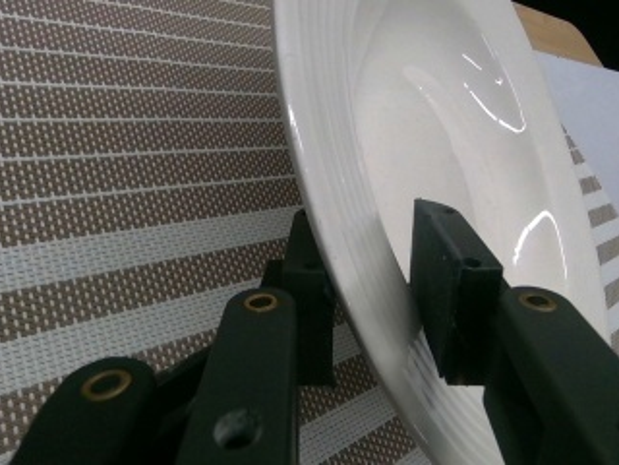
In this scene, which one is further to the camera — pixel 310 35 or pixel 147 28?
pixel 147 28

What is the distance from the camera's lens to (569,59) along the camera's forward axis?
1.387ft

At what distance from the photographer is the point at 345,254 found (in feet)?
0.262

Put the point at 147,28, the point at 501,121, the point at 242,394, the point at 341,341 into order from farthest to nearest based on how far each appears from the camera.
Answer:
the point at 501,121
the point at 147,28
the point at 341,341
the point at 242,394

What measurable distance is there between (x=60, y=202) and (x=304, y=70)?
78mm

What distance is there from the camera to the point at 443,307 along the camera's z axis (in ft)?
0.263

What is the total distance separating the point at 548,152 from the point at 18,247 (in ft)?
0.741

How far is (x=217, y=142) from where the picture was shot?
5.88 inches

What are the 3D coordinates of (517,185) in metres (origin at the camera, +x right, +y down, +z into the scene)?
(0.104, -0.024, 0.205)

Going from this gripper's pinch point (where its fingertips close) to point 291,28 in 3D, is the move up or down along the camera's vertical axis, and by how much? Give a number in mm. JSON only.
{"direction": "up", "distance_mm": 41}

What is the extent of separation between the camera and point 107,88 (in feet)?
0.453

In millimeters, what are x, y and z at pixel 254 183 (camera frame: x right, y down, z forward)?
(-19, -17, 150)

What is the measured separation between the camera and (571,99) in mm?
346

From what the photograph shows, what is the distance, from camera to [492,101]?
20.1 centimetres

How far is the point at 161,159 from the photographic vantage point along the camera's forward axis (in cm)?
13.6

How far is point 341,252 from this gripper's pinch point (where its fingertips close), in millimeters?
33

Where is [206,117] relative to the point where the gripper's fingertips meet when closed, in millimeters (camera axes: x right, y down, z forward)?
(-52, -43, 41)

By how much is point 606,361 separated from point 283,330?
0.158ft

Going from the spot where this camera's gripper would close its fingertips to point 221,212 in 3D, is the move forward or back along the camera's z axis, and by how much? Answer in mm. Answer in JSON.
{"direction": "forward", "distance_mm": 27}

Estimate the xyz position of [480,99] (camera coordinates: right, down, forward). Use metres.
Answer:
(0.083, -0.064, 0.198)

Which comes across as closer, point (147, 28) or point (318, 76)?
point (318, 76)

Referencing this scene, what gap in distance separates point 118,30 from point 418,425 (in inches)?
6.15

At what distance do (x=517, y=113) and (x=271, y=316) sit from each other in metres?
0.189

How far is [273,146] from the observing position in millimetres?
161

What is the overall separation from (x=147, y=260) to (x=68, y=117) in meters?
0.050

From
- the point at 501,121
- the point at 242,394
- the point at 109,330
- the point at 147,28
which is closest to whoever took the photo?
the point at 242,394

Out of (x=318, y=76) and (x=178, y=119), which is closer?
(x=318, y=76)
